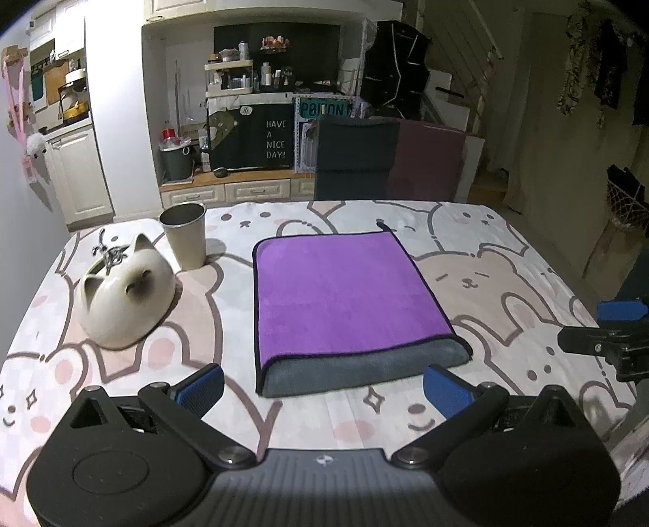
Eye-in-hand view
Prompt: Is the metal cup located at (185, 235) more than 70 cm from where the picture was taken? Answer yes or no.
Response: no

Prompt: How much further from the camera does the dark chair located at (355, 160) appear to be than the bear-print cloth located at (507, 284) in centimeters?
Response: about 71.2 cm

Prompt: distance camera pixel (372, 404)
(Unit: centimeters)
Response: about 35.7 cm

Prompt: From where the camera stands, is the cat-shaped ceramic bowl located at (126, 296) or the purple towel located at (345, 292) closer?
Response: the cat-shaped ceramic bowl

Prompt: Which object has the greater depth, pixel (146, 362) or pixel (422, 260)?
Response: pixel (422, 260)

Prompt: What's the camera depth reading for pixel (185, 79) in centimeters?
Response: about 174.1 cm

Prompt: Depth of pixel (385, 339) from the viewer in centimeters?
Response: about 42.8 cm

